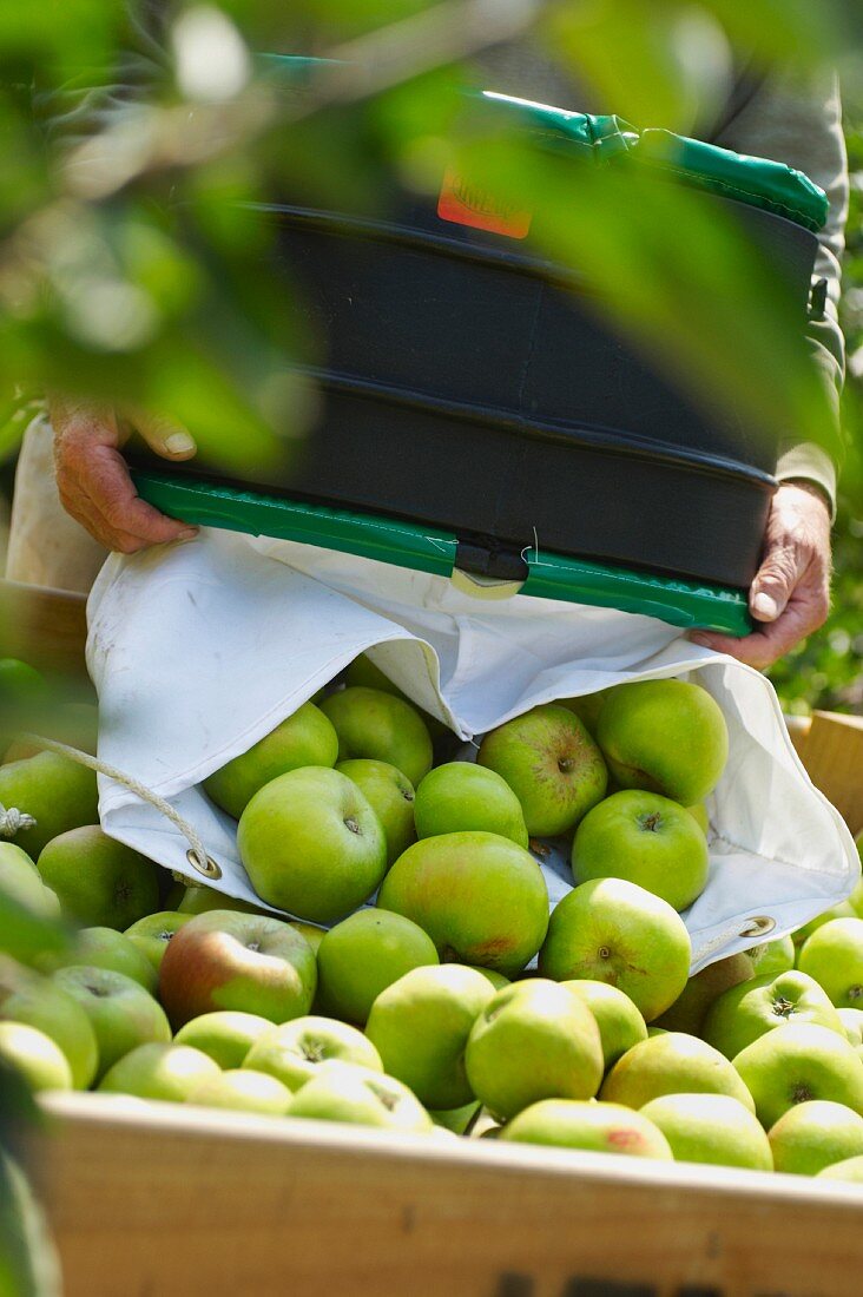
<question>camera to the green apple seen at (588, 1128) distance pls</question>
<answer>38.9 inches.</answer>
<question>Please estimate how far the green apple seen at (588, 1128) lies from the surface at (626, 1058).</question>
<answer>5.6 inches.</answer>
<question>How much distance separates the camera from the surface at (578, 1033)?</question>
<answer>41.4 inches.</answer>
<question>What is the distance between the camera and the surface at (608, 581)?</question>
<answer>54.5 inches.</answer>
<question>So how far away from us is the surface at (244, 712) in this picture?</question>
<answer>51.6 inches.</answer>
<question>I need to know: is the surface at (626, 1058) over 100 inches from the camera? Write 1 for yes and 0 for no.</question>
<answer>0</answer>
<question>how far the surface at (608, 581) from the surface at (244, 712)</question>
<answer>10.6 inches.</answer>
